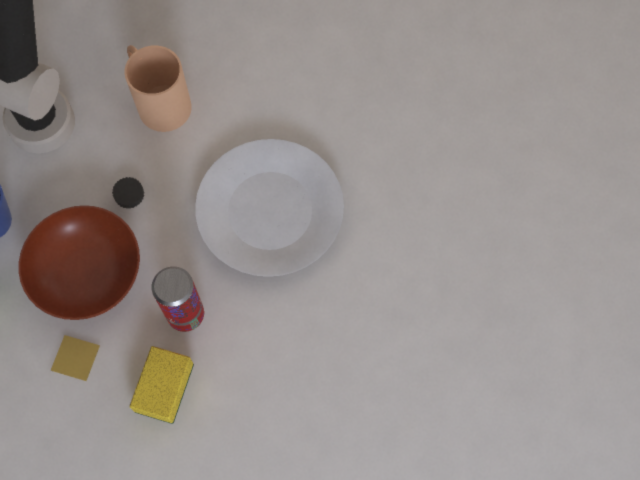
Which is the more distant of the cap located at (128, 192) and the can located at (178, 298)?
the cap

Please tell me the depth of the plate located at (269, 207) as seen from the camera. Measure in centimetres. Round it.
137 cm

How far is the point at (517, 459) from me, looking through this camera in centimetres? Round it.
125 cm

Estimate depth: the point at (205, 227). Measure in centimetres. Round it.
134 cm

